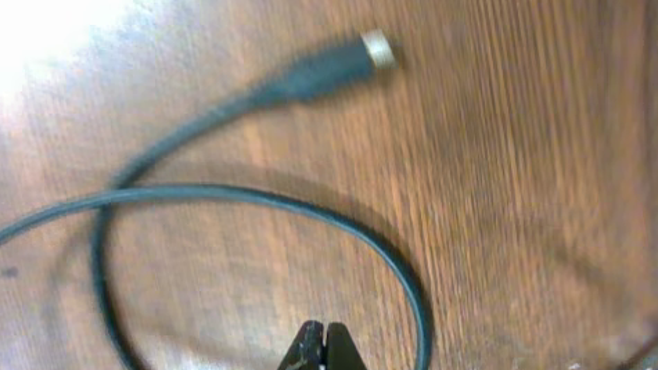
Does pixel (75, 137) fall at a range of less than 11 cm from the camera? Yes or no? no
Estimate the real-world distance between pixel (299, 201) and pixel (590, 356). The vector from pixel (299, 201) to pixel (590, 356) has a length of 9.7 cm.
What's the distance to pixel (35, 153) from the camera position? Pixel (35, 153) lies at roughly 14.7 cm from the camera.
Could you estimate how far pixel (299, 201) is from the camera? The range from the camera to pixel (299, 201) is 13.6 cm.
